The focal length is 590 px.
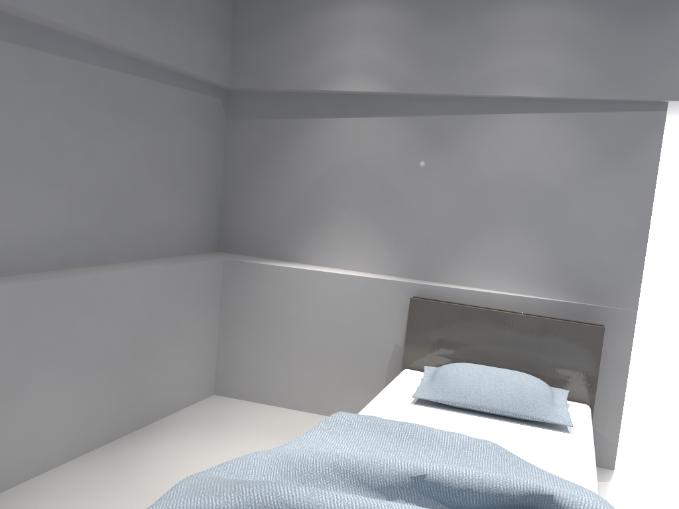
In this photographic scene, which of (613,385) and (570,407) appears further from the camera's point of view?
(613,385)

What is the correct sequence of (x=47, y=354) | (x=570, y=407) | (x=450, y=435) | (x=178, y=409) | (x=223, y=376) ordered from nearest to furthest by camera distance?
(x=450, y=435), (x=47, y=354), (x=570, y=407), (x=178, y=409), (x=223, y=376)

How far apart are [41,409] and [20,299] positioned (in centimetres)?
53

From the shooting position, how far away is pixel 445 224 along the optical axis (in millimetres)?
3494

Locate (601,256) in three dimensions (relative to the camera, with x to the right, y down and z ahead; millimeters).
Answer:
(1425, 13, 3195)

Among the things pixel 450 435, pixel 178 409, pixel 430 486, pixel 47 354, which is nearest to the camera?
pixel 430 486

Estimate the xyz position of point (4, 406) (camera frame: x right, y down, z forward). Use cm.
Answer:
(-140, 64, 246)

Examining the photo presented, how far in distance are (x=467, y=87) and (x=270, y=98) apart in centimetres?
129

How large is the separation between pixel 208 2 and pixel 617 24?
7.51 feet

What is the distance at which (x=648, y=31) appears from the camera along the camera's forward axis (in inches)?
118

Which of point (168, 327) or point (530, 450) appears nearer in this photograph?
point (530, 450)

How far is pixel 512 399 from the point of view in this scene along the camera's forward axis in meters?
2.70

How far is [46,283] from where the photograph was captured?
8.44 feet

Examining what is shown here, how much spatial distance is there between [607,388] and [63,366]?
2.80 m

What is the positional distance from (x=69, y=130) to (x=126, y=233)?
660 mm

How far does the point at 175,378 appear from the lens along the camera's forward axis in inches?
136

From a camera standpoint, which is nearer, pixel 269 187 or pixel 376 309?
pixel 376 309

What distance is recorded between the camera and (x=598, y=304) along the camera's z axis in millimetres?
3216

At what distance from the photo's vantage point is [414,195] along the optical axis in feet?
11.7

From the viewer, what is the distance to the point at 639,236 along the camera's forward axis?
312 centimetres

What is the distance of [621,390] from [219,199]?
2742 millimetres

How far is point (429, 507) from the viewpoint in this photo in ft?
5.88

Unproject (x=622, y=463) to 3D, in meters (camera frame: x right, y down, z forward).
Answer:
(1.61, 1.19, 3.35)
